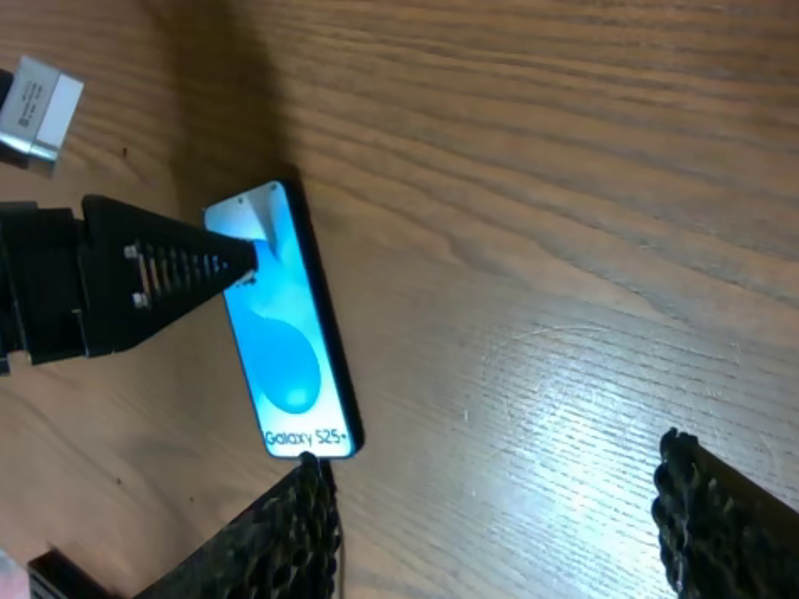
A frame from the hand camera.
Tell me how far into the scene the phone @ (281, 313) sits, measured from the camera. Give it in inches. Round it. 12 in
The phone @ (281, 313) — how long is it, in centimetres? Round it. 15 cm
